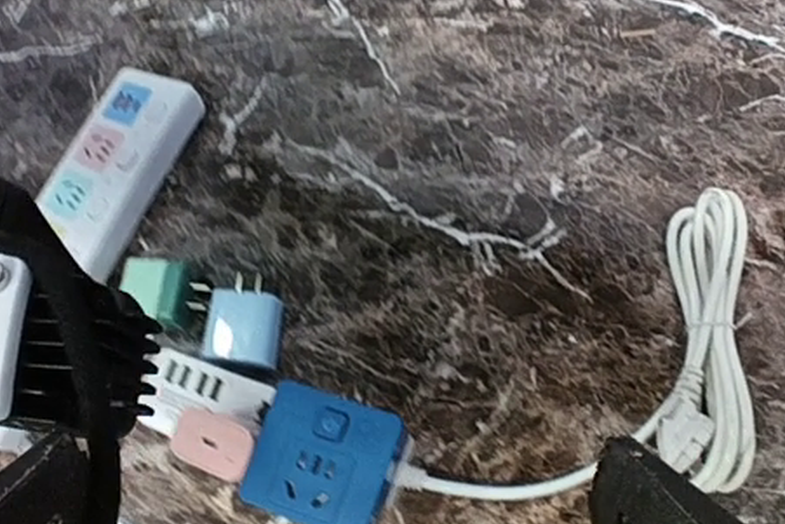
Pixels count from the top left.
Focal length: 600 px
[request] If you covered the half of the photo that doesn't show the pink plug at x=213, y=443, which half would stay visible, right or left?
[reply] Left.
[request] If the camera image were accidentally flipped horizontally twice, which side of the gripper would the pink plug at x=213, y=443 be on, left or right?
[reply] Left.
